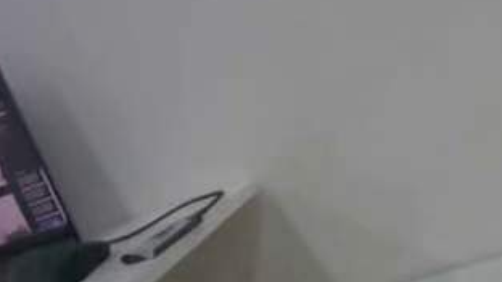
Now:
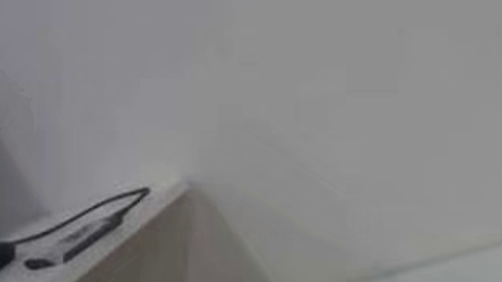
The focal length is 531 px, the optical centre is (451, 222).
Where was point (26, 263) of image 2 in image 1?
[122, 258]
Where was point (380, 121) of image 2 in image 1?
[436, 121]
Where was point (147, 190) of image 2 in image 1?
[221, 193]
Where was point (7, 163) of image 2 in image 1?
[98, 171]
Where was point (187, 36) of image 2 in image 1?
[256, 47]
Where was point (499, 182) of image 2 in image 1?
out of view
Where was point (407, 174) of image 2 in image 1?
[463, 172]
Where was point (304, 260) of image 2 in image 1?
[365, 257]
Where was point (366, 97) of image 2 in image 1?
[422, 98]
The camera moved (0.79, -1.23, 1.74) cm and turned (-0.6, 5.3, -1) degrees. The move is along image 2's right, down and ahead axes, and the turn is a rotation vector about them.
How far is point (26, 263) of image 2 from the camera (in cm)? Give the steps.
In image 1: (122, 258)
Lens distortion: too large to triangulate
Depth ≈ 47.1 cm
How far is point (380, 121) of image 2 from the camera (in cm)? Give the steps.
In image 1: (436, 121)
Lens distortion: small
Without the rotation = (436, 121) rotated by (0.6, -5.3, 1) degrees = (388, 114)
Parallax in x = 388 - 380 = 8 px, too small to triangulate
Depth ≈ 64.3 cm
